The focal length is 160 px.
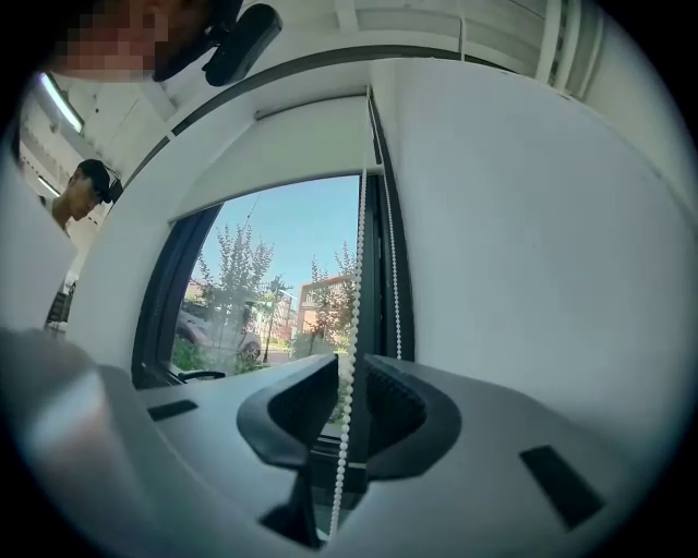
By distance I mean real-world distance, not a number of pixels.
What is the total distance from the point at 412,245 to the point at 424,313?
0.098m

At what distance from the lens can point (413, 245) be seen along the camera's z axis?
222 mm

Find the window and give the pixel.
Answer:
(273, 294)

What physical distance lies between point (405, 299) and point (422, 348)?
0.068m

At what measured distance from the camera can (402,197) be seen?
26.6cm

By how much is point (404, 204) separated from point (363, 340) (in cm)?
23.3

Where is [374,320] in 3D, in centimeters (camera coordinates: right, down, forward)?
(3.9, 6.8, 24.8)

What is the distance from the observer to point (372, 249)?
0.297 m

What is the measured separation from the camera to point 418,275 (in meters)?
0.206

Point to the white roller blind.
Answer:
[285,153]

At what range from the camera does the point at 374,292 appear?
0.266m

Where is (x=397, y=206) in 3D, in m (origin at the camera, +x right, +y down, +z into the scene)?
(0.087, -0.128, 0.280)

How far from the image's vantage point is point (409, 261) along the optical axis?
0.237 m

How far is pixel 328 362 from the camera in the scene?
86 millimetres

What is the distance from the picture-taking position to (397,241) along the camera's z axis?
9.92 inches
